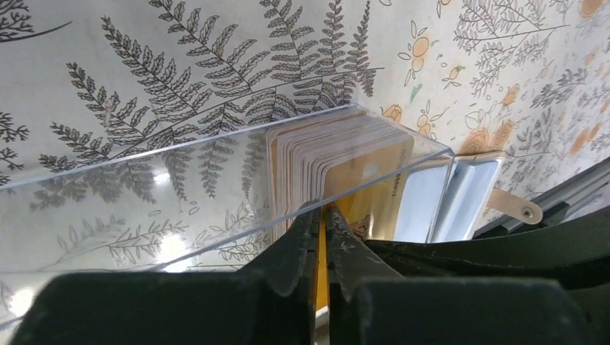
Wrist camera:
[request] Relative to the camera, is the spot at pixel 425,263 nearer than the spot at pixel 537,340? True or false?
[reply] false
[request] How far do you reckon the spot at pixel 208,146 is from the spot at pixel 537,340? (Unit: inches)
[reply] 5.6
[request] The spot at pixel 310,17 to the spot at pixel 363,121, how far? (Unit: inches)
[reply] 2.2
